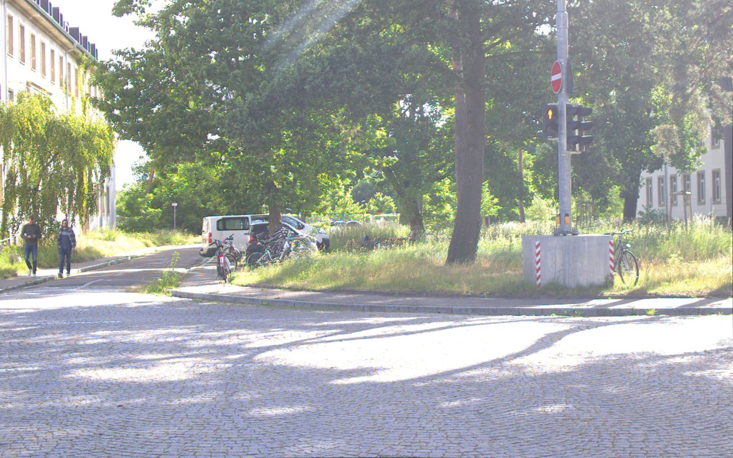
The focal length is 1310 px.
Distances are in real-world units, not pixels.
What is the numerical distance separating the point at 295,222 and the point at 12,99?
1890 centimetres

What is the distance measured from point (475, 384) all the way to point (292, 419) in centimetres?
252

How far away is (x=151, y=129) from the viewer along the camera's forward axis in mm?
41924

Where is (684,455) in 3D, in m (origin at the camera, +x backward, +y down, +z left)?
(-8.37, 1.47, -2.05)

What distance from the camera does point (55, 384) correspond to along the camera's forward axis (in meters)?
12.1

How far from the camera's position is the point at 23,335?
17629mm

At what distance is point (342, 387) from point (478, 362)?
7.59 feet

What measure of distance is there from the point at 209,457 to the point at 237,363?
537 centimetres

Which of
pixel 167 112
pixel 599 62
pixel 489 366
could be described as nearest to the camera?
pixel 489 366

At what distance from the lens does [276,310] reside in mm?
22571

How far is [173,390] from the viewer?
11682 mm

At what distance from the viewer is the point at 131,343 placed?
1614 cm

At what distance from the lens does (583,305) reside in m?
21.7

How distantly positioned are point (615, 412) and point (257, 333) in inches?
299

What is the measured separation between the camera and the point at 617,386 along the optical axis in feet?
38.3

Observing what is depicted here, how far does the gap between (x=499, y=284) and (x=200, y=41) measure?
19.9m

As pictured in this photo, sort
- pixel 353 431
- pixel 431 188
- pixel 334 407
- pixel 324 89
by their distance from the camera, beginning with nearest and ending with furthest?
1. pixel 353 431
2. pixel 334 407
3. pixel 324 89
4. pixel 431 188

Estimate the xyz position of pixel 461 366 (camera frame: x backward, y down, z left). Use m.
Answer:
(-13.29, 1.44, -0.99)

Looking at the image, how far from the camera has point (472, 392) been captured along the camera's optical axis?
11.4m

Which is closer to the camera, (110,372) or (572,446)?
(572,446)

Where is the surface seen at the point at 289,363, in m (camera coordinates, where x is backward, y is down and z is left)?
(-13.74, 1.46, 0.78)

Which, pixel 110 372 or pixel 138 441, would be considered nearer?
pixel 138 441
